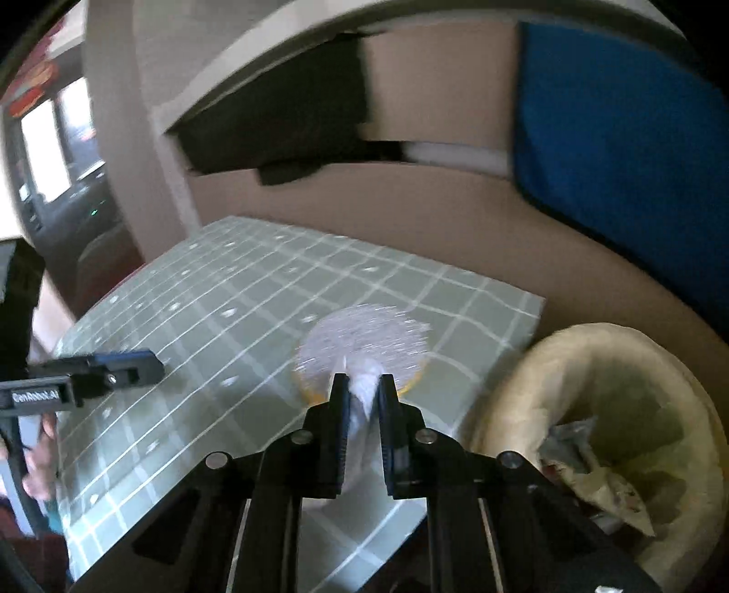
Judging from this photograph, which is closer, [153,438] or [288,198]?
[153,438]

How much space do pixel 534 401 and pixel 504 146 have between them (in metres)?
0.21

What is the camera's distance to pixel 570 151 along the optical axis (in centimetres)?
15.1

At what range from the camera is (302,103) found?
0.28 m

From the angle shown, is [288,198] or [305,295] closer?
[305,295]

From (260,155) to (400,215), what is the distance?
0.875ft

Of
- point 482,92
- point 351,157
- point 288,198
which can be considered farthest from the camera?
point 288,198

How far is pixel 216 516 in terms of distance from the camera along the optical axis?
4.7cm

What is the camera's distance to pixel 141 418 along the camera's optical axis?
0.19 meters

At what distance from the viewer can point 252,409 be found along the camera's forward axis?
0.20 m

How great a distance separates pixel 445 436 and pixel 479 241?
9.70 inches

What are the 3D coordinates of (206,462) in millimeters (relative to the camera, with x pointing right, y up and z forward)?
(-44, -44, 62)

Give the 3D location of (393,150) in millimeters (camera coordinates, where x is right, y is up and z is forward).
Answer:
(36, 184, 291)

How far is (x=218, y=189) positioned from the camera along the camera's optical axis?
597 millimetres

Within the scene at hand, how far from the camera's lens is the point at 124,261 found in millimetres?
973

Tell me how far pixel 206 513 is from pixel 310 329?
0.22 meters

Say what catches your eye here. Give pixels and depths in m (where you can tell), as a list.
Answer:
- blue cushion (615, 137)
- cream bag (565, 365): 0.162 m
- silvery foil lid (365, 338): 0.224 m
- green checked tablecloth (219, 319): 0.289 m

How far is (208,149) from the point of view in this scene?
48.5 centimetres
